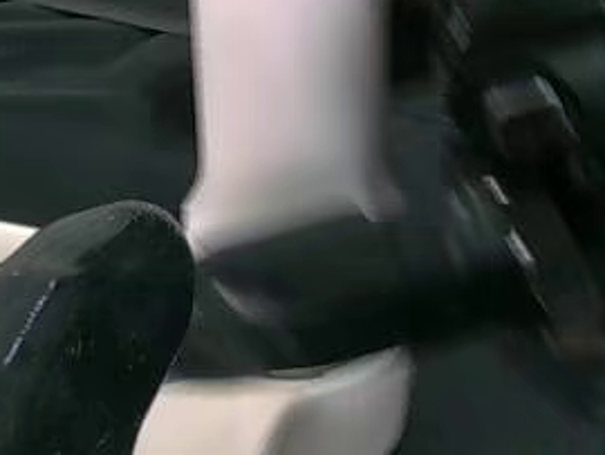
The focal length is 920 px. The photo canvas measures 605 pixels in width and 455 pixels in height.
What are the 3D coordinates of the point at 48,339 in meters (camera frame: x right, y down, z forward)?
(-0.019, 0.008, 0.072)

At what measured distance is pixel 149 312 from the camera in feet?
0.298

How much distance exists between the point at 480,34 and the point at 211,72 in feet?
0.172

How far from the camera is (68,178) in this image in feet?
1.041

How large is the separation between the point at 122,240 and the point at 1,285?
0.040ft

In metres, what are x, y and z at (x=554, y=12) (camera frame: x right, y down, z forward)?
(0.048, -0.041, 0.167)

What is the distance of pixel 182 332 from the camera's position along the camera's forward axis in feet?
0.338

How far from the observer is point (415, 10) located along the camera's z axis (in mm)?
189

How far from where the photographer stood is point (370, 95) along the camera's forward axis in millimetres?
176

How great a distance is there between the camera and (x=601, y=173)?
16.9cm

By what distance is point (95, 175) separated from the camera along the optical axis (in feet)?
1.048

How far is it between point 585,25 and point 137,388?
115mm

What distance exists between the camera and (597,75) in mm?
163

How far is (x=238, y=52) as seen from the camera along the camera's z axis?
169 mm

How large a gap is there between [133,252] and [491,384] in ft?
0.599

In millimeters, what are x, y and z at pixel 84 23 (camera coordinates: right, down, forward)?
(-98, -92, 412)
